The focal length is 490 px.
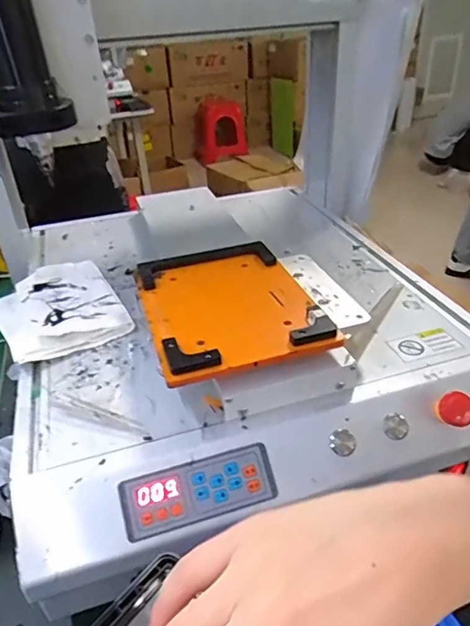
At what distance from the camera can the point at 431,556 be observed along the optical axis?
192 millimetres

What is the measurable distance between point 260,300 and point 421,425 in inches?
7.21

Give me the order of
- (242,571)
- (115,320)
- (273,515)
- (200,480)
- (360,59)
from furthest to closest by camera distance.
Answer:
1. (360,59)
2. (115,320)
3. (200,480)
4. (273,515)
5. (242,571)

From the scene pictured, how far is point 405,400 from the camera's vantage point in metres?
0.419

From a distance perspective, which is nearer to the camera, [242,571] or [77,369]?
[242,571]

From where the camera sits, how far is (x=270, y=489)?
37.7 centimetres

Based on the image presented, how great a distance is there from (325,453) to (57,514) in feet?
0.690

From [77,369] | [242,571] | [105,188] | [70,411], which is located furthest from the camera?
[105,188]

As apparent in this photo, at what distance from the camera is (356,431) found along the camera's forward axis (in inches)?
15.98

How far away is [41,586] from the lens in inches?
13.34

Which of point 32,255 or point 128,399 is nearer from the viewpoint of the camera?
point 128,399

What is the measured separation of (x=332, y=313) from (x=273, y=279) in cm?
7.5

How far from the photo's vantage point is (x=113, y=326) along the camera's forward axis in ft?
1.674

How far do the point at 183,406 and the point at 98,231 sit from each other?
0.442 m

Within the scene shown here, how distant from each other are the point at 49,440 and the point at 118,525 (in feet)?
0.307

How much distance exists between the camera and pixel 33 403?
43.6cm

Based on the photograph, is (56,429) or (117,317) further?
(117,317)

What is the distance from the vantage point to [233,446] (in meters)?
0.386

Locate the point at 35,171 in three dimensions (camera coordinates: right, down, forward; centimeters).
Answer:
(-50.5, -35.8, 122.7)

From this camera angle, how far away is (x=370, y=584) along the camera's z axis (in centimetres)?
17.7

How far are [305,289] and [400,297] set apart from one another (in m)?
0.127

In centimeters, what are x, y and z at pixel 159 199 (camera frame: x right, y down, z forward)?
(-11.8, -17.7, 75.4)

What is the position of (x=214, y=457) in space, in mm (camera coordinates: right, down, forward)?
(-16, 113, 380)
